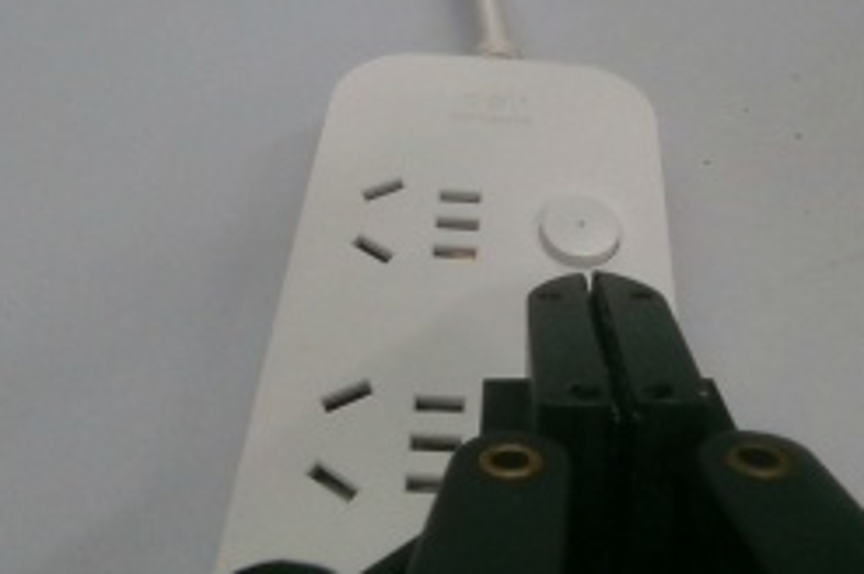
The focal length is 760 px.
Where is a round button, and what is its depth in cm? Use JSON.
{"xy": [578, 225], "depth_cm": 13.8}
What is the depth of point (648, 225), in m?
0.141
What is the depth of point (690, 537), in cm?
7.5
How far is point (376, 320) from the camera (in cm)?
12.6
